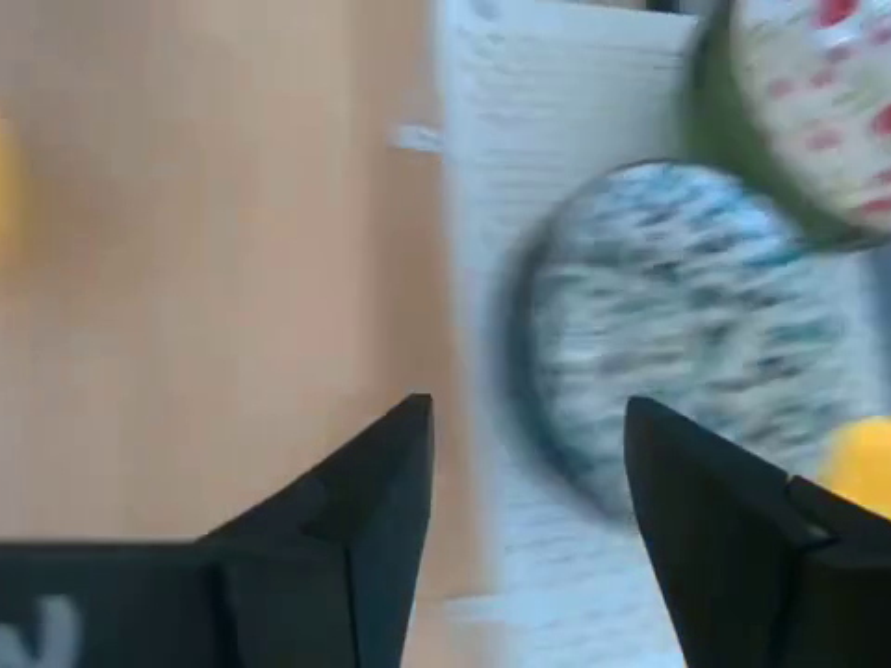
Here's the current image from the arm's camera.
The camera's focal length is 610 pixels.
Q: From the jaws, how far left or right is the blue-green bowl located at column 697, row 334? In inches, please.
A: That's 3.9 in right.
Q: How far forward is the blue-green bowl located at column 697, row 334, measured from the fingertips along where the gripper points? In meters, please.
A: 0.180 m more.
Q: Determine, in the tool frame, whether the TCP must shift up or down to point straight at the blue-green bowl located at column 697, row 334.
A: Move the gripper down.
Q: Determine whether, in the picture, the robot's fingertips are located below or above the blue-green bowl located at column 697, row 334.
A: The robot's fingertips appear below the blue-green bowl located at column 697, row 334 in the picture.
